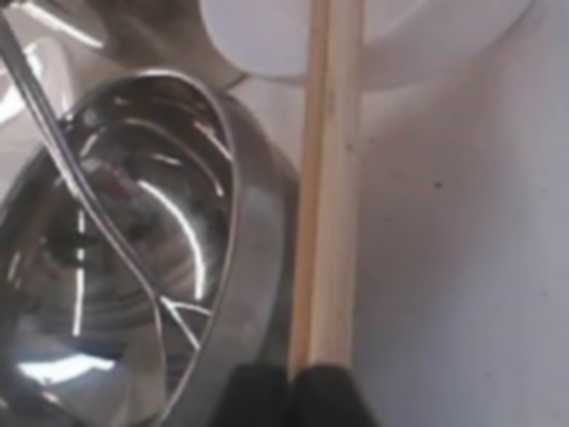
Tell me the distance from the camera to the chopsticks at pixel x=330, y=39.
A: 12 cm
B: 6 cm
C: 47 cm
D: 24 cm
D
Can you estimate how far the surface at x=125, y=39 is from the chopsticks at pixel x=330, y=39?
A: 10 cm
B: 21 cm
B
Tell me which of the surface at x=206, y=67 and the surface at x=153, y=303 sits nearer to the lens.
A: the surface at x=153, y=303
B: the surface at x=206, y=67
A
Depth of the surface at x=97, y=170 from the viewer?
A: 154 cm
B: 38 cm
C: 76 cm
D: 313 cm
B
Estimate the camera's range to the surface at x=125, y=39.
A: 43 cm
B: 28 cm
A
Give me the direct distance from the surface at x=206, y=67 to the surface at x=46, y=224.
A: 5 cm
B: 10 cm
B
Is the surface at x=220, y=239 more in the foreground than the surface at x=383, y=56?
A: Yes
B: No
B
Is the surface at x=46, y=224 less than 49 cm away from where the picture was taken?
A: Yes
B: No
A
